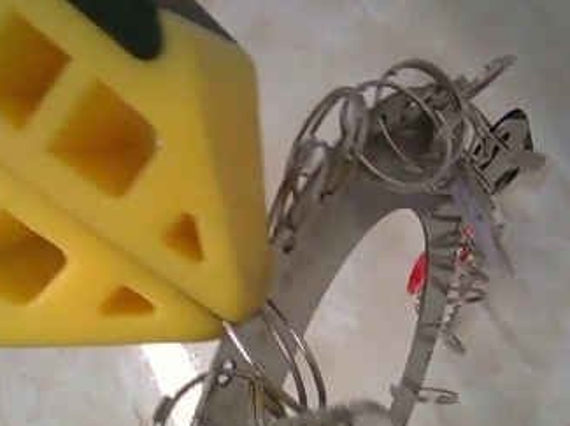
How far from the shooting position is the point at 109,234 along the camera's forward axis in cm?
7.9

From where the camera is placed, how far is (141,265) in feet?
0.27

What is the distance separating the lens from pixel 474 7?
30.8 cm

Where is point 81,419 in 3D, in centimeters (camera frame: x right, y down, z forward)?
(-9.5, 9.7, 31.6)

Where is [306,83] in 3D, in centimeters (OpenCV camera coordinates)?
(1.0, -6.1, 32.6)

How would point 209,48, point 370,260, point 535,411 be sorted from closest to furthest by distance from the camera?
point 209,48, point 535,411, point 370,260

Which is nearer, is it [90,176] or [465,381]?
[90,176]

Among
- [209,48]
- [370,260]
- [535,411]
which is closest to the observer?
[209,48]

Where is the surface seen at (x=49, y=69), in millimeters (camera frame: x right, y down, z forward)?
(-27, -17, 79)

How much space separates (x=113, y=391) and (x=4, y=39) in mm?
268

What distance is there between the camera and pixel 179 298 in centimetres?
8.5

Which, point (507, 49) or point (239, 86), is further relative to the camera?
point (507, 49)

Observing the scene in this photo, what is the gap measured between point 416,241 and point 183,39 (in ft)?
0.74

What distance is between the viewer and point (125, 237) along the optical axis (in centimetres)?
8.0

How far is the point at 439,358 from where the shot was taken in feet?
0.89

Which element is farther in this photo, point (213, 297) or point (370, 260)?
point (370, 260)

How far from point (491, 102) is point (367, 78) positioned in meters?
0.06

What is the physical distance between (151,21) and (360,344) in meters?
0.23

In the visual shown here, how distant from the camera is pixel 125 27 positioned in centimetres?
7.2

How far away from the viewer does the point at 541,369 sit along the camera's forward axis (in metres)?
0.26

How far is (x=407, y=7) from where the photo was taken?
0.32 meters

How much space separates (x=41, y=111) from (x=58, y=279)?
21 millimetres
